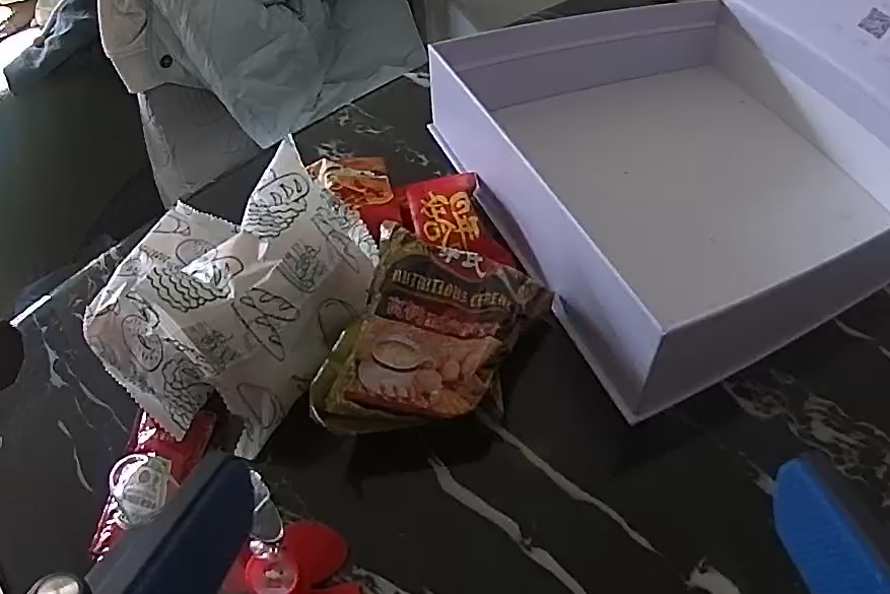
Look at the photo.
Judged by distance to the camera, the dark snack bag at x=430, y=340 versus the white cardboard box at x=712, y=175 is closer.
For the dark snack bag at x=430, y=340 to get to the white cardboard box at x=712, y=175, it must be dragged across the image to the right.
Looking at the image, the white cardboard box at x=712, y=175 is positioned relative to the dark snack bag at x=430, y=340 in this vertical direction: up.
